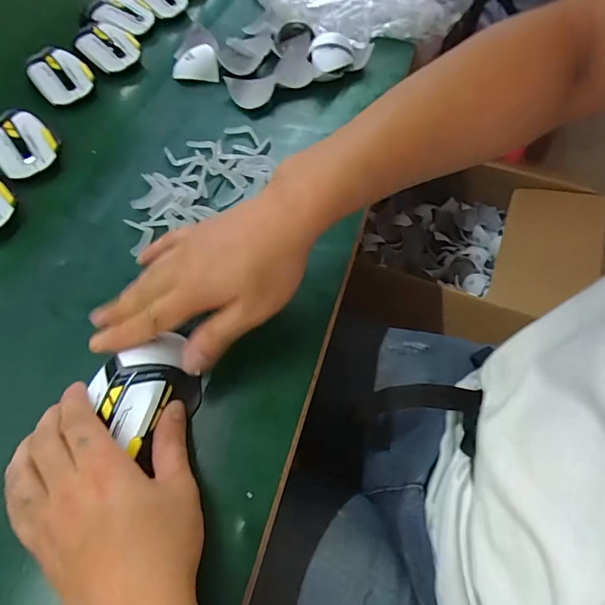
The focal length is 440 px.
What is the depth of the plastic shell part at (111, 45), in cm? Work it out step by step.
Endpoints: (83, 27), (133, 65)
Real span ≈ 8.2 cm
Span in pixels = sqrt((133 - 83)^2 + (65 - 27)^2) = 63 px
Distance from the camera = focal length * real span / span in pixels = 440 * 8.2 / 63 = 57.3 cm
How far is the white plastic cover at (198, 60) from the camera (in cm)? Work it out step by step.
Endpoints: (173, 66), (218, 66)
Real span ≈ 5.8 cm
Span in pixels = 218 - 173 = 45 px
Distance from the camera = focal length * real span / span in pixels = 440 * 5.8 / 45 = 56.7 cm
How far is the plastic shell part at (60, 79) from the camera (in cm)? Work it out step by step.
Endpoints: (41, 50), (80, 100)
Real span ≈ 7.9 cm
Span in pixels = sqrt((80 - 41)^2 + (100 - 50)^2) = 63 px
Distance from the camera = focal length * real span / span in pixels = 440 * 7.9 / 63 = 55.2 cm
